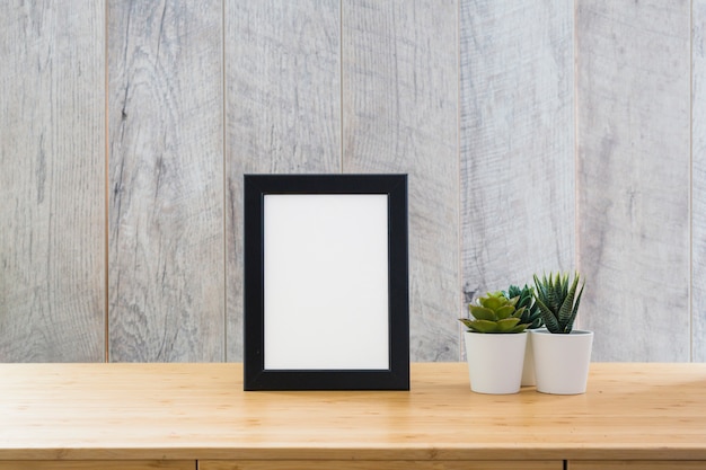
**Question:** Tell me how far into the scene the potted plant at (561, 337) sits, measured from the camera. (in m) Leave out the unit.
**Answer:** 1.06

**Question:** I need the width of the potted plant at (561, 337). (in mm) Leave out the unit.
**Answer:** 59

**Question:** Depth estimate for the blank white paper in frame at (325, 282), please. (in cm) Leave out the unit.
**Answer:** 110

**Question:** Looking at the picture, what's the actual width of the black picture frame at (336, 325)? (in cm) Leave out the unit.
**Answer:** 17

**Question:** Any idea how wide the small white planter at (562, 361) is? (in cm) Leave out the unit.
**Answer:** 6

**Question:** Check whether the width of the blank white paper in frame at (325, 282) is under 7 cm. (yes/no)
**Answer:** No

